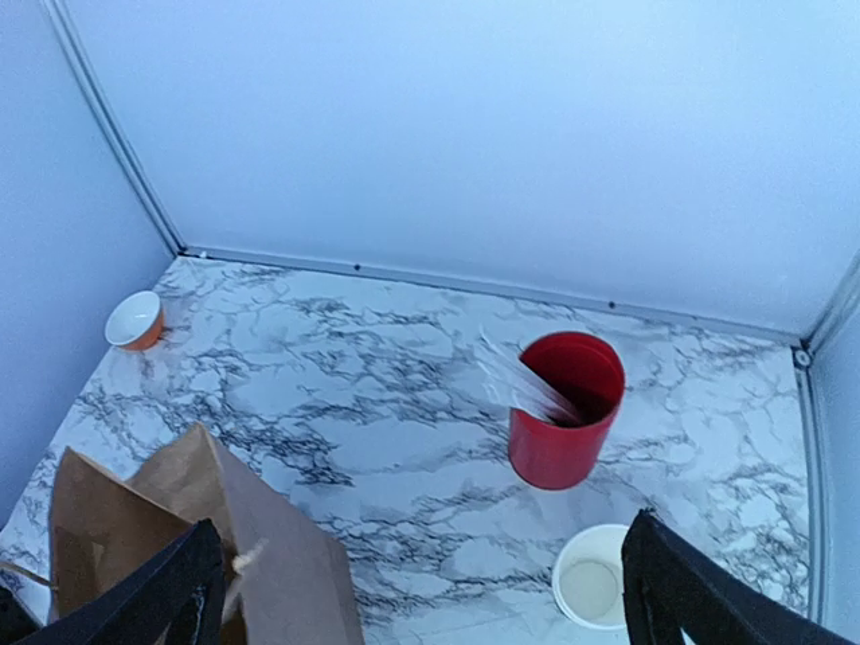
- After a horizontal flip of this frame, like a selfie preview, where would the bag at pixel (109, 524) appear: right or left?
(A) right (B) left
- A
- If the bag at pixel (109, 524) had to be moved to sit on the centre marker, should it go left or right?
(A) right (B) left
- A
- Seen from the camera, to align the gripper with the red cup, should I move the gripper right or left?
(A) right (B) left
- A
